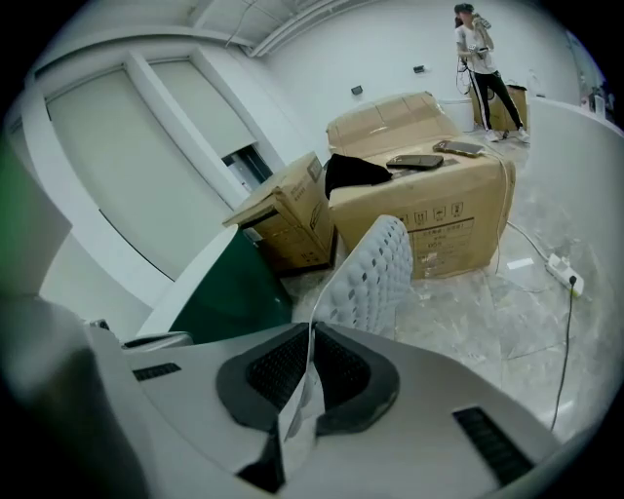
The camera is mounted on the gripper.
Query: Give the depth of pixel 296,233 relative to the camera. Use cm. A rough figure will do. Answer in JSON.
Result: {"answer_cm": 69}
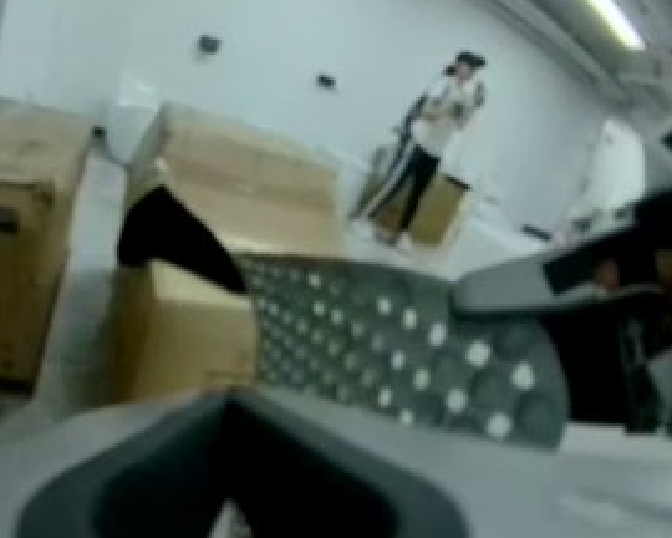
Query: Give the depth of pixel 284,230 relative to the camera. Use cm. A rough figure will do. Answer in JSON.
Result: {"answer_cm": 98}
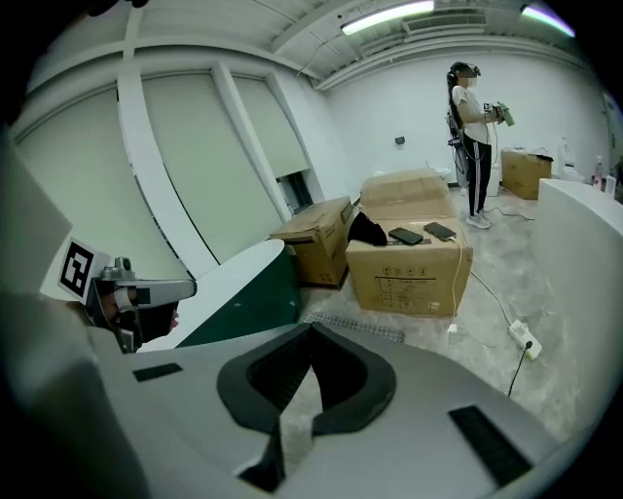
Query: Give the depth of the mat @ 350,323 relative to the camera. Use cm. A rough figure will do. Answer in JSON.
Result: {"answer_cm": 84}
